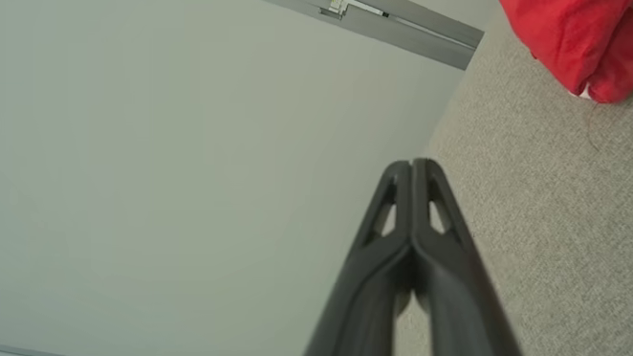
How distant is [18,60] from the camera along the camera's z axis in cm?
71.3

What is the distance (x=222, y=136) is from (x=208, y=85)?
0.09 metres

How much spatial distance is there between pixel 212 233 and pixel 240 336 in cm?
28.0

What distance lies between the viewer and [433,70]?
70.2cm

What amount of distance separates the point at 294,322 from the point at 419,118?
530mm

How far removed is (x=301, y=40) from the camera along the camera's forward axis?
686 millimetres

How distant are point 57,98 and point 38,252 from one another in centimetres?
31.5

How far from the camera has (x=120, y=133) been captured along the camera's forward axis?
30.75 inches

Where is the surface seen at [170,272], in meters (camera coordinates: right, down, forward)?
(-0.266, 0.173, 0.947)

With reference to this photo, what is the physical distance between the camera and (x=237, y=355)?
3.555 ft

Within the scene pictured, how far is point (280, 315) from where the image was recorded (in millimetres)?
1016

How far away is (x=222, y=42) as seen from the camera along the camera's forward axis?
2.272ft

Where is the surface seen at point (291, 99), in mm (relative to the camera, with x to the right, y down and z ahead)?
(-38, -124, 740)

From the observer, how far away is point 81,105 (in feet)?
2.47

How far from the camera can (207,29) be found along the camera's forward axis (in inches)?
26.82

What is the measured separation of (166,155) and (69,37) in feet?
0.72

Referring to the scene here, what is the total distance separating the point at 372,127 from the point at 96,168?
450mm

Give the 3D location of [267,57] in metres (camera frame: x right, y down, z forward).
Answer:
(-0.072, -0.179, 0.704)
